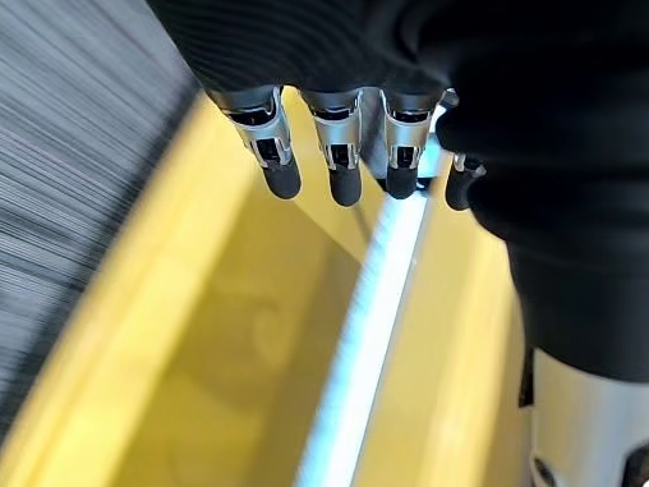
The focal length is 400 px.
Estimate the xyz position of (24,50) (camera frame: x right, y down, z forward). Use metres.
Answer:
(-0.286, -0.184, 0.435)

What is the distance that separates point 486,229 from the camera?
0.059 metres

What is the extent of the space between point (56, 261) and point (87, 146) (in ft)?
0.455

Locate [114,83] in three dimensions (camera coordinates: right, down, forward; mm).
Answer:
(-237, -179, 505)

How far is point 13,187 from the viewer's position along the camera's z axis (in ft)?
1.497

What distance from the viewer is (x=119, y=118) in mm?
519

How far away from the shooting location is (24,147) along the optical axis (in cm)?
45.9

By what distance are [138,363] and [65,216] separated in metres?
0.262

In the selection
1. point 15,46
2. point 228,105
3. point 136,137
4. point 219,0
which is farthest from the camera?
point 136,137

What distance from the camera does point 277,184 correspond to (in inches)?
6.57

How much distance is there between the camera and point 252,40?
0.265 ft

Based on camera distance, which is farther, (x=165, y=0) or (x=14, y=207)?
(x=14, y=207)

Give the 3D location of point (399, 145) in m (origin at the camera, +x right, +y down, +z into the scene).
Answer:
(0.030, -0.039, 0.162)

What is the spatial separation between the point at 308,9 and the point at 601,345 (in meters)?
0.066

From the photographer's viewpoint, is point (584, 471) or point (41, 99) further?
point (41, 99)

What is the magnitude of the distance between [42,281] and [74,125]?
0.594ft

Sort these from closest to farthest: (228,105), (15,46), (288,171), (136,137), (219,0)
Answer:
1. (219,0)
2. (228,105)
3. (288,171)
4. (15,46)
5. (136,137)

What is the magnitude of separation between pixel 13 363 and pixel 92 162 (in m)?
0.249

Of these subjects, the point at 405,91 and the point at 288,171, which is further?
the point at 288,171

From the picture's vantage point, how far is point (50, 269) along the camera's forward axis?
499 mm

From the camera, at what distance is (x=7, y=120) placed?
442mm

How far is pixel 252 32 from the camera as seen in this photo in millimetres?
79
